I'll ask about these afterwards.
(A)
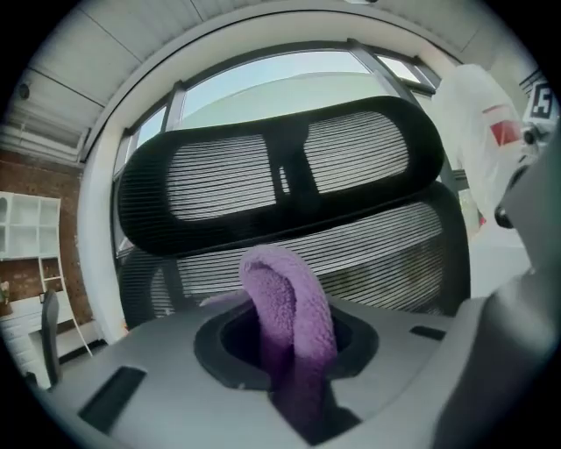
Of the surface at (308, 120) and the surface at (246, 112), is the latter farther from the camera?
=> yep
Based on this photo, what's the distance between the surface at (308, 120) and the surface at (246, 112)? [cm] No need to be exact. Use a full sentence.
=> The Euclidean distance from the surface at (308, 120) to the surface at (246, 112) measures 79 cm.
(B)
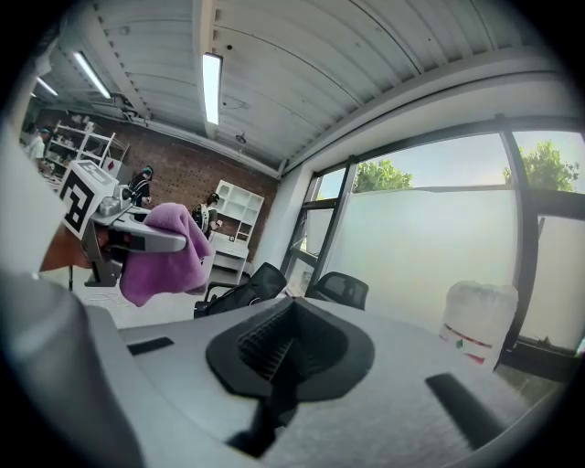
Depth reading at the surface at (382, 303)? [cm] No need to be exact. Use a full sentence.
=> Along the camera's viewing axis, the surface at (382, 303) is 93 cm out.
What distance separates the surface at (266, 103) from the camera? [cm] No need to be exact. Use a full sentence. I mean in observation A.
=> Along the camera's viewing axis, the surface at (266, 103) is 64 cm out.
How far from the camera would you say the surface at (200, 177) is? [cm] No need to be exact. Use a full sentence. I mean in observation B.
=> Along the camera's viewing axis, the surface at (200, 177) is 259 cm out.
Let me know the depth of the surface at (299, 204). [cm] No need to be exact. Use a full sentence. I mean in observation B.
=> From the lens, the surface at (299, 204) is about 244 cm away.
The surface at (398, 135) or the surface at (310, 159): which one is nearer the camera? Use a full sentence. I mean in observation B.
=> Comparing the surface at (398, 135) with the surface at (310, 159), the nearer to the camera is the surface at (398, 135).
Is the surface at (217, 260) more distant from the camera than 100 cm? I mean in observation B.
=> yep
